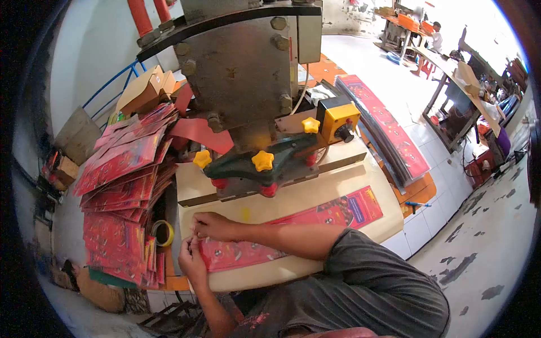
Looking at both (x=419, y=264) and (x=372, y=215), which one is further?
(x=419, y=264)

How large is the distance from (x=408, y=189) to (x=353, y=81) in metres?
0.527

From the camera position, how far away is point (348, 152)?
21.68 inches

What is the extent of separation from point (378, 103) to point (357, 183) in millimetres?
375

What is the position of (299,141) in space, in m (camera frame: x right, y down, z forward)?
(0.046, -0.048, 0.358)

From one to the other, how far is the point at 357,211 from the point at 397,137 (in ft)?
1.021

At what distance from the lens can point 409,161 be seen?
0.453m

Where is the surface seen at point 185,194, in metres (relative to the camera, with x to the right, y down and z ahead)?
(-0.305, 0.101, 0.514)

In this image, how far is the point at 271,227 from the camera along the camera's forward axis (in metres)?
0.398

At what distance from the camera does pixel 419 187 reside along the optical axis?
46.1cm

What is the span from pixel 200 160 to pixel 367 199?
457 millimetres

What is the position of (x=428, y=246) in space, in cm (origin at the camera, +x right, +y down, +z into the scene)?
(133.3, 72.5, 94.7)

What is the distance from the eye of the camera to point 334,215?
454 mm

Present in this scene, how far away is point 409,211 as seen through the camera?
0.436 meters

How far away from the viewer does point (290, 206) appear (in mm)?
490

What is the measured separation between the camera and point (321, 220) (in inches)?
17.83

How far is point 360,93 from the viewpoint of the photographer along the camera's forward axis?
0.637 metres

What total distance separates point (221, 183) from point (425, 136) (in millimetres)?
2505

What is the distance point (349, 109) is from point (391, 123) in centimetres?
36.7
